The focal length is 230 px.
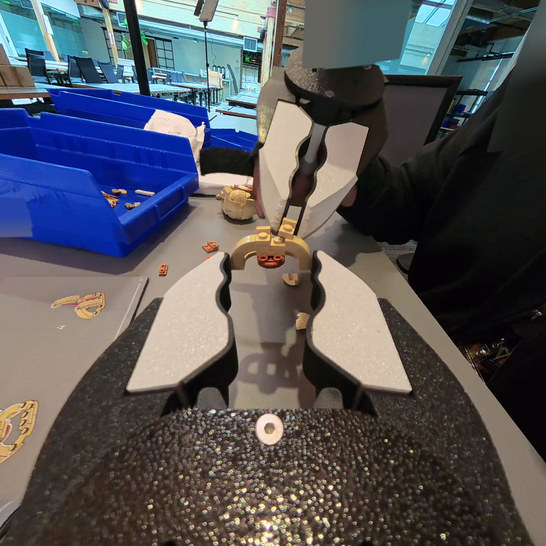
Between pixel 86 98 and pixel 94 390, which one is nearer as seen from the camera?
pixel 94 390

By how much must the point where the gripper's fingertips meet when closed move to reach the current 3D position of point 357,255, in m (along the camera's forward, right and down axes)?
(0.206, 0.129, -0.016)

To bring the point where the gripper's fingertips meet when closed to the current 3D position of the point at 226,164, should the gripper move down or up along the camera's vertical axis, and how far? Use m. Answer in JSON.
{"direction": "up", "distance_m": 0.082}

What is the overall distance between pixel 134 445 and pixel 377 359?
0.06 m

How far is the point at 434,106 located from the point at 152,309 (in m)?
0.93

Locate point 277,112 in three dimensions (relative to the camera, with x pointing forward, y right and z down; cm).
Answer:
(15.4, 0.3, -10.8)

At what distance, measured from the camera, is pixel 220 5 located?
193.27 inches

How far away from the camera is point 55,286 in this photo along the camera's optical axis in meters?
0.22

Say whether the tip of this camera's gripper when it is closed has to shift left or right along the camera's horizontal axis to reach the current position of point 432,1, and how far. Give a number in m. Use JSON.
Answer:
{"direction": "right", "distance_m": 2.468}

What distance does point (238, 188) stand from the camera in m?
0.38

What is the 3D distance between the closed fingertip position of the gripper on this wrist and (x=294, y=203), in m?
0.09

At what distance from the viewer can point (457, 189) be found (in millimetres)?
282

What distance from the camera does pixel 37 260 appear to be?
0.25 metres

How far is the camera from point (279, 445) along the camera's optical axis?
4.7cm

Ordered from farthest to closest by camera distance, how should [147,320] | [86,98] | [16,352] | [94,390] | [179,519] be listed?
[86,98]
[16,352]
[147,320]
[94,390]
[179,519]

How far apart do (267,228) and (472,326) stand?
0.27 meters

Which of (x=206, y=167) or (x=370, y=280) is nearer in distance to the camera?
(x=206, y=167)

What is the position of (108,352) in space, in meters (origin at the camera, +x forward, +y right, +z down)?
(0.069, -0.050, 0.024)

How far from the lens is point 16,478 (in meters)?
0.12

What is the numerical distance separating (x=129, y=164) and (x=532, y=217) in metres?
0.53

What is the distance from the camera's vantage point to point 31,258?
25.3cm

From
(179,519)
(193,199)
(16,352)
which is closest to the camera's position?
(179,519)

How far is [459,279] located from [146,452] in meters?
0.34

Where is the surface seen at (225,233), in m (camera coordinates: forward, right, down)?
(0.348, -0.072, -0.060)

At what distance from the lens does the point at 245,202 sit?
0.36 m

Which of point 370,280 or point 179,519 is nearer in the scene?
point 179,519

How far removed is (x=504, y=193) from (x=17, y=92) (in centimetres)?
269.7
